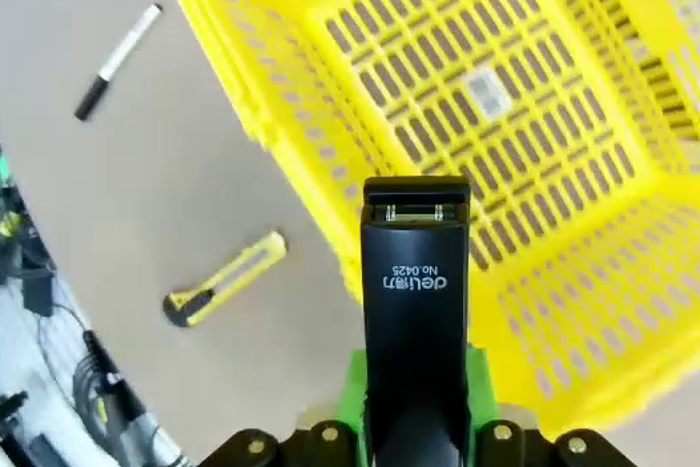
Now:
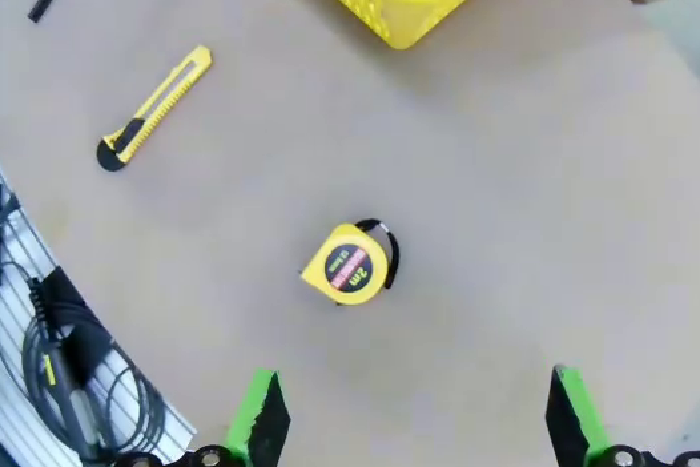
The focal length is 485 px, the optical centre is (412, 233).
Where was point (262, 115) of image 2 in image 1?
[332, 318]
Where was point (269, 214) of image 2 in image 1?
[327, 401]
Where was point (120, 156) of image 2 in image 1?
[187, 319]
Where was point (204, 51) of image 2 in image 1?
[278, 241]
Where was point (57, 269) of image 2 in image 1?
hidden
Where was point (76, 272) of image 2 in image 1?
[143, 391]
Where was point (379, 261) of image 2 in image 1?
hidden
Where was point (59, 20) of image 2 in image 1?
[112, 132]
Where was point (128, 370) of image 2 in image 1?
hidden
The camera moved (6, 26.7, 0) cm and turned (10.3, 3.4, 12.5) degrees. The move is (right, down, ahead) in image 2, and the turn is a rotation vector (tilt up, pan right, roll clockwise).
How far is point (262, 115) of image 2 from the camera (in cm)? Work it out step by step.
Match in image 1: (332, 318)
Lens distortion: too large to triangulate
Depth by eye ≈ 39.7 cm
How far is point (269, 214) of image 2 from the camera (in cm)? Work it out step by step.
Match in image 1: (327, 401)
Lens distortion: too large to triangulate
Depth by eye ≈ 39.7 cm
